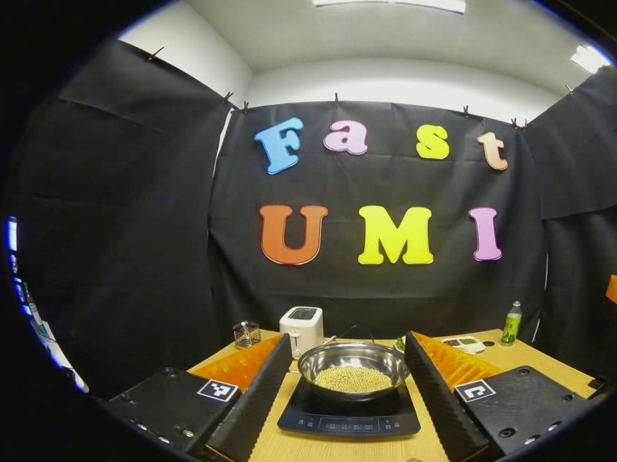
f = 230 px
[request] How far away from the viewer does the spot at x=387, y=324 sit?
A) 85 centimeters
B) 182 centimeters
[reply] A) 85 centimeters
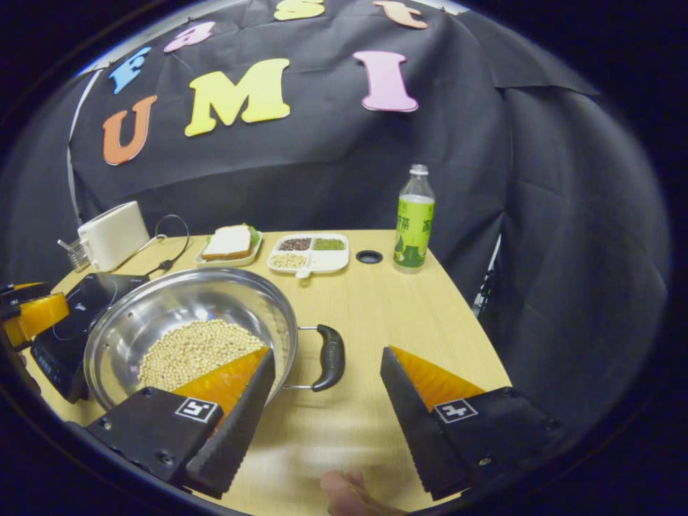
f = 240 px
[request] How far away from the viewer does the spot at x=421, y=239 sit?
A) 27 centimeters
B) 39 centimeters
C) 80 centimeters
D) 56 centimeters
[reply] B) 39 centimeters
